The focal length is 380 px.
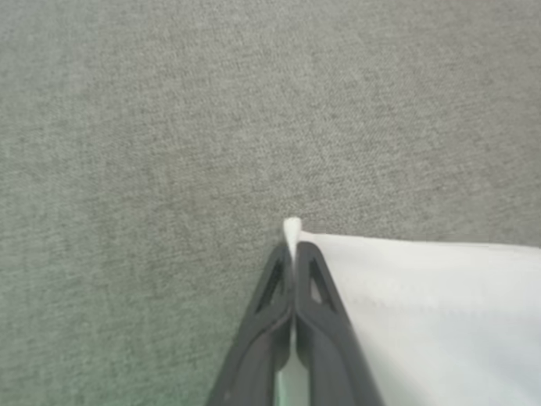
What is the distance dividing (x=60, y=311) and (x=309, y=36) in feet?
0.387

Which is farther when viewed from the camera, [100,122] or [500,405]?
[100,122]

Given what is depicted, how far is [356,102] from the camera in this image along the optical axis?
12.5cm

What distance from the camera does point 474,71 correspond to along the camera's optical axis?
0.134 metres

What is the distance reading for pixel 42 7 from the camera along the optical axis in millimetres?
145

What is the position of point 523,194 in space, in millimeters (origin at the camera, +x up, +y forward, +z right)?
(3, 112, 78)

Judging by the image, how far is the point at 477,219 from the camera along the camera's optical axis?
108mm

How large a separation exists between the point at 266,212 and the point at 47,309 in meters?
0.061

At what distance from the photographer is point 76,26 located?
140 millimetres

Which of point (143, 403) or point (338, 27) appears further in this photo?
point (338, 27)

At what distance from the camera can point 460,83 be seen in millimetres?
131

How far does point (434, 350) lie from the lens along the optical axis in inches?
3.61

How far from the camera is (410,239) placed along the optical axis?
0.341 ft

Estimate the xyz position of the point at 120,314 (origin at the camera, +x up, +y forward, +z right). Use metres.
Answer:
(-0.028, 0.093, -0.037)

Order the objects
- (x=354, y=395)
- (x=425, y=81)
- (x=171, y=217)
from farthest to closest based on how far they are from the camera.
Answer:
(x=425, y=81) → (x=171, y=217) → (x=354, y=395)

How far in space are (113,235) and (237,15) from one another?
0.302 ft

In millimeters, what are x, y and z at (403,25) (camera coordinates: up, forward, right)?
(66, 144, 49)

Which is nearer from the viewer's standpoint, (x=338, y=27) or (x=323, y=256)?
(x=323, y=256)

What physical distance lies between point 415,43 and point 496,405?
4.76 inches

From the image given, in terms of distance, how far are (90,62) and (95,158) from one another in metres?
0.039

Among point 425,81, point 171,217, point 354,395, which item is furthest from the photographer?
point 425,81

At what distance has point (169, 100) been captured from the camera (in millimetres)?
123

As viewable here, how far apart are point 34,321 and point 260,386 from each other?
0.064 m
